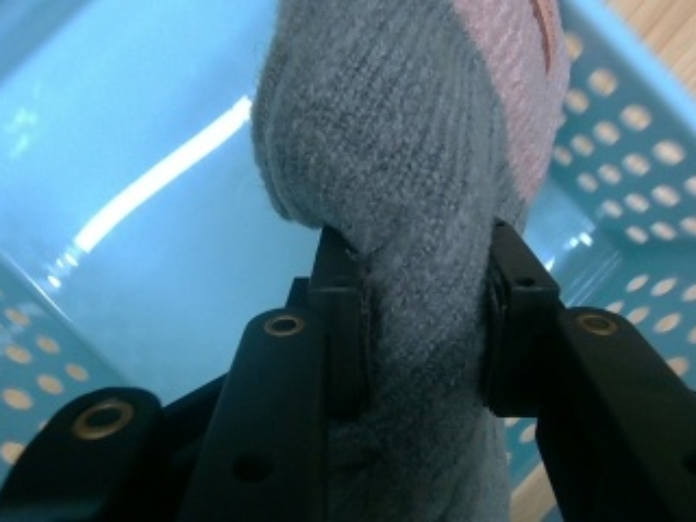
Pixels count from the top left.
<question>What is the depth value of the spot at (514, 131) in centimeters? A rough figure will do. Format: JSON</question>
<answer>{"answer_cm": 10}</answer>
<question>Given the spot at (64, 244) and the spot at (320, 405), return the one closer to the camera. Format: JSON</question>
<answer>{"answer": "spot at (320, 405)"}</answer>
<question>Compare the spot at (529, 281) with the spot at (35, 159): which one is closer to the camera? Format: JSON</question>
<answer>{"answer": "spot at (529, 281)"}</answer>
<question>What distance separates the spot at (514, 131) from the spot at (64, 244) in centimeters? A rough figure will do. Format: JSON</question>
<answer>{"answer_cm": 19}</answer>
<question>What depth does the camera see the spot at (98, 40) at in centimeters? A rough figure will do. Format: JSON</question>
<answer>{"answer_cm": 21}</answer>
